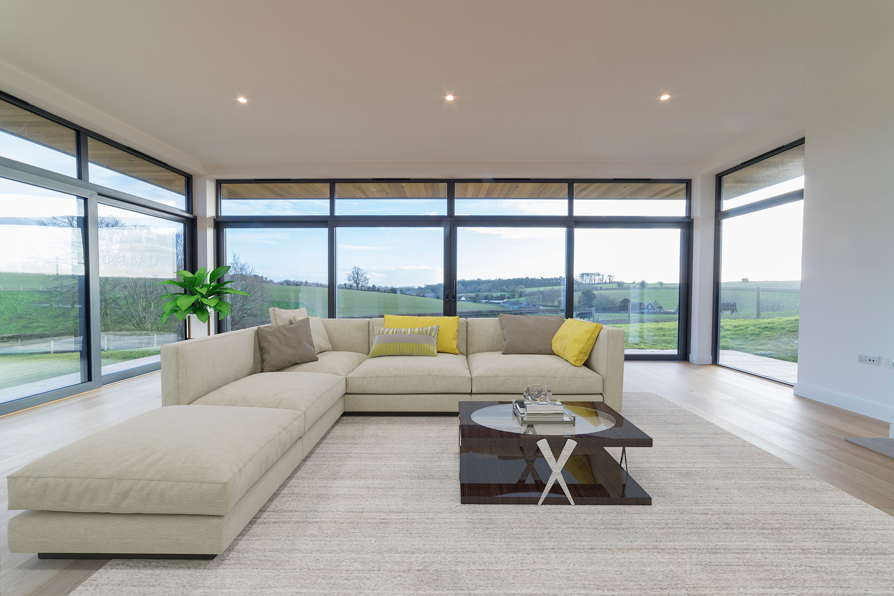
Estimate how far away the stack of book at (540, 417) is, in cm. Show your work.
Endpoints: (513, 414), (574, 414)
True span ≈ 32.7 cm
Apparent span = 574 - 513 = 61 px
Focal length ≈ 380 px
Depth = focal length * true span / apparent span = 380 * 32.7 / 61 = 203.7 cm
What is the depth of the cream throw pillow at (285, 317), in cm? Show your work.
Endpoints: (270, 316), (307, 313)
True span ≈ 33.7 cm
Apparent span = sqrt((307 - 270)^2 + (316 - 313)^2) = 37 px
Depth = focal length * true span / apparent span = 380 * 33.7 / 37 = 346.1 cm
